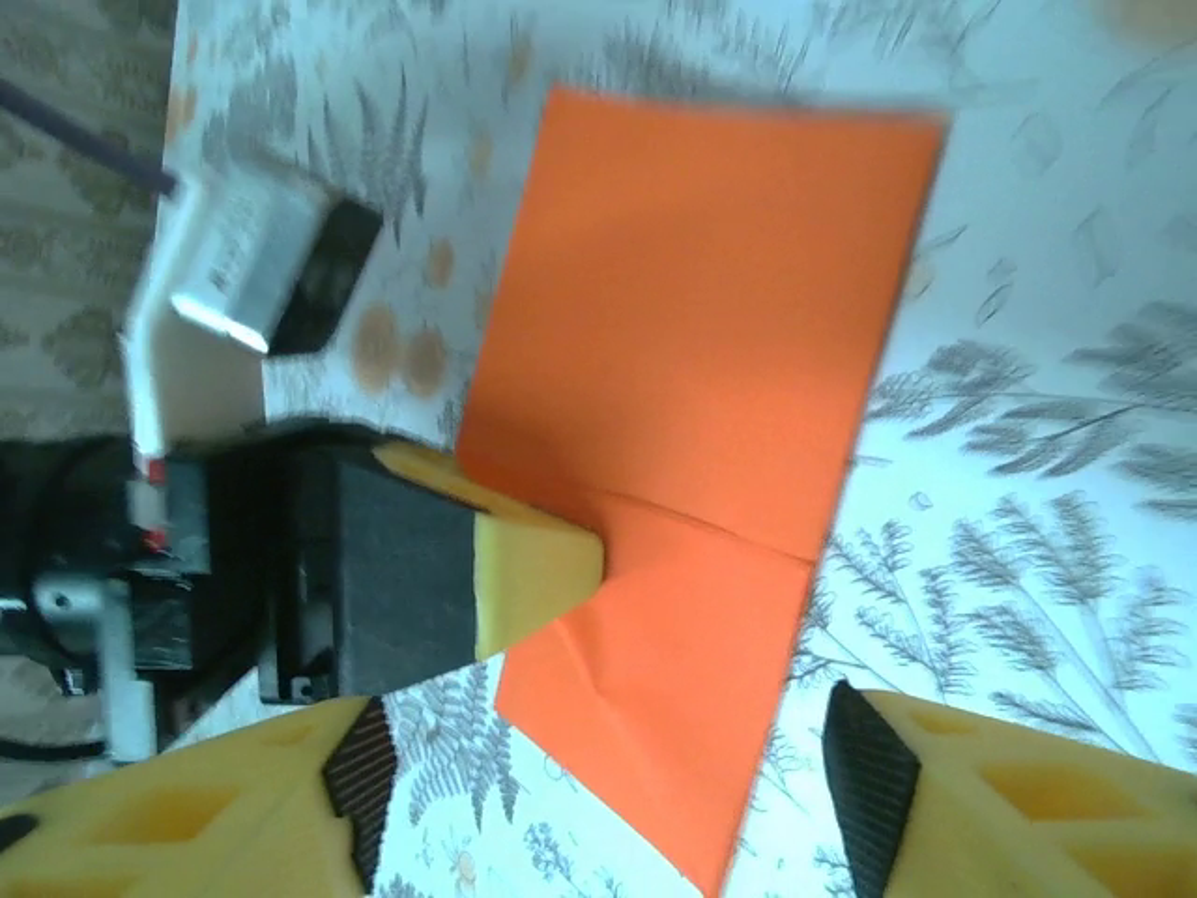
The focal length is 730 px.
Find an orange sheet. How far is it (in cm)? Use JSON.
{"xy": [700, 285], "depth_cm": 18.9}
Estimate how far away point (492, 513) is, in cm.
17.0
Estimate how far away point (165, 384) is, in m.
0.155
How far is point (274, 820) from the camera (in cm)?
6.3
